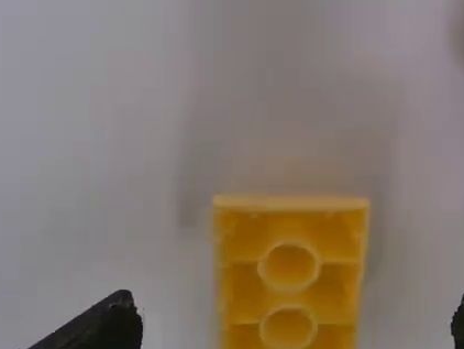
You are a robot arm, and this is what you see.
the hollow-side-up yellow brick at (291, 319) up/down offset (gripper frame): down: 0.2 cm
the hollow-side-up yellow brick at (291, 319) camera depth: 9.6 cm
